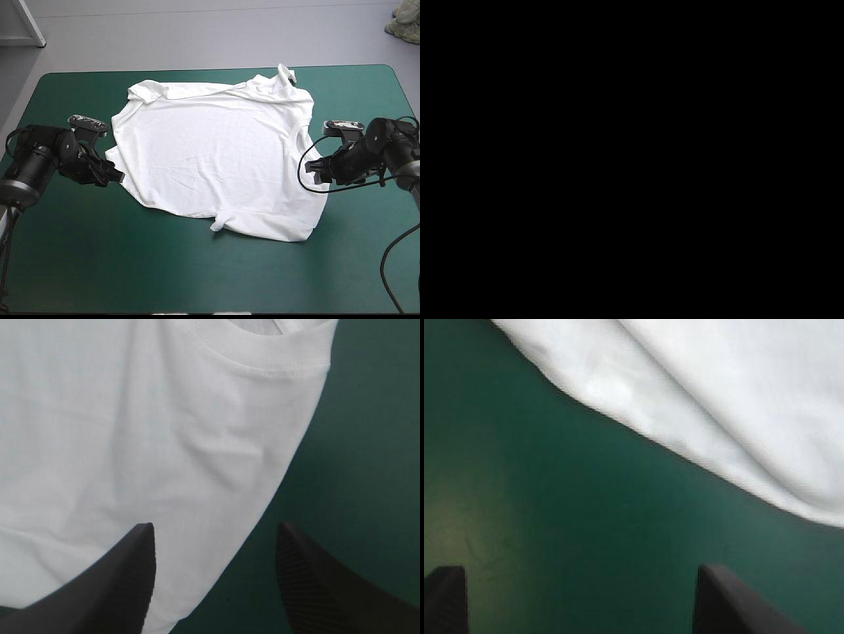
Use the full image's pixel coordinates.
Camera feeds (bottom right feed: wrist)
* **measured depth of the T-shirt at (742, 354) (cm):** 23.7
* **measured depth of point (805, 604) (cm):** 24.9
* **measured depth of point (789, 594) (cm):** 24.9
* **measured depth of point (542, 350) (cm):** 23.3
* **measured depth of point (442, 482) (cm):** 25.2
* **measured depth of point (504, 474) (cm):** 25.0
